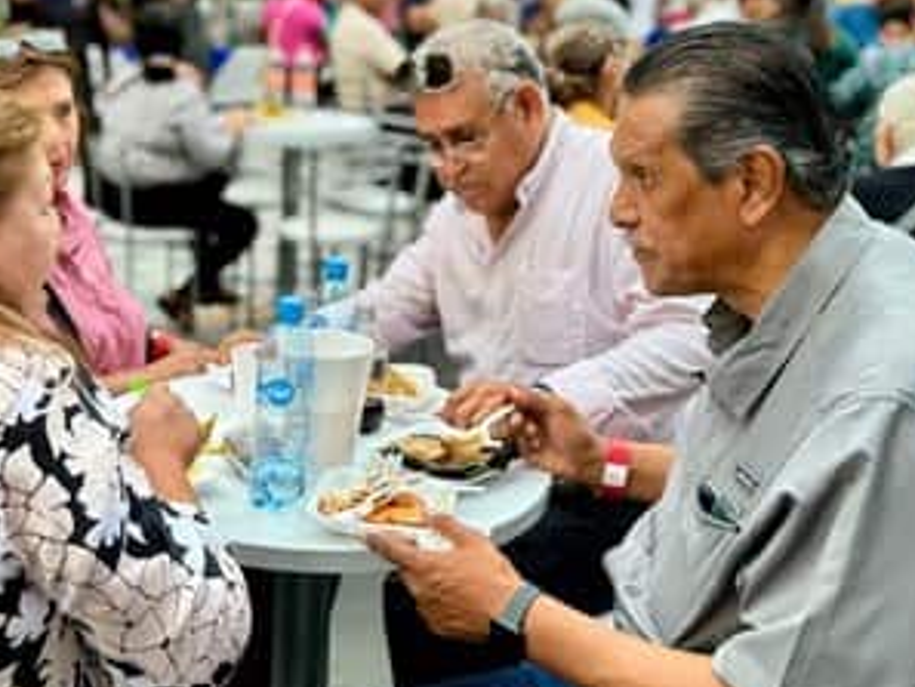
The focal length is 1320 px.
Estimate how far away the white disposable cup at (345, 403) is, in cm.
195.5
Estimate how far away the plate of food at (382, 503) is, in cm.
176.9
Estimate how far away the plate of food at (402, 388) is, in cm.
235.5
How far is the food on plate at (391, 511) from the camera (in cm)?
174.2
